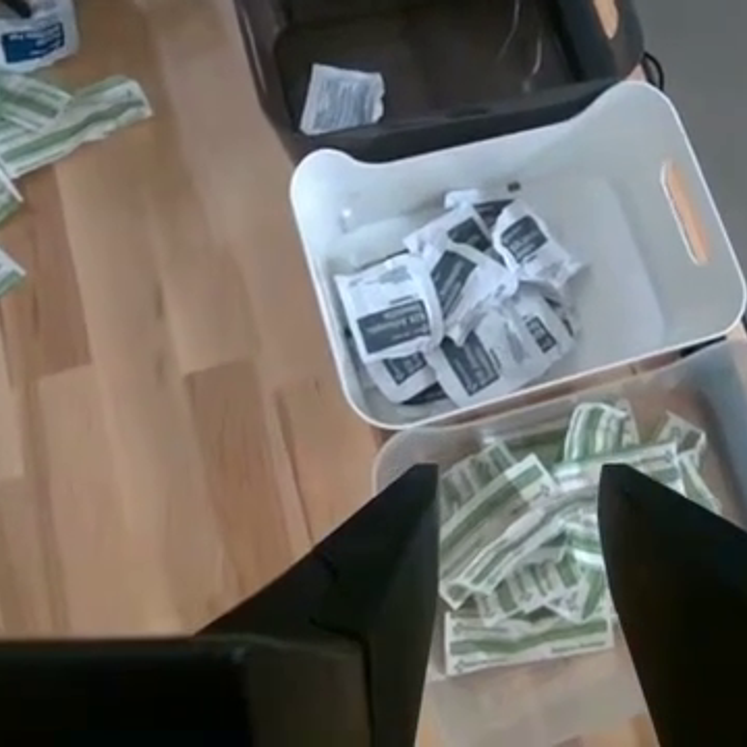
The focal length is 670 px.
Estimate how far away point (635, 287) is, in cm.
39.2
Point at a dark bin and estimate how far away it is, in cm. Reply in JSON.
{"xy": [496, 65], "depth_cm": 42.1}
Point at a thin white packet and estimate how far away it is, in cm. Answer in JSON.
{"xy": [391, 299], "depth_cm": 35.1}
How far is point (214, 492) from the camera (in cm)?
35.1
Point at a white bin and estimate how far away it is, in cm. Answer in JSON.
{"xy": [606, 173], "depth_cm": 39.4}
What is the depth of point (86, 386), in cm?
35.6
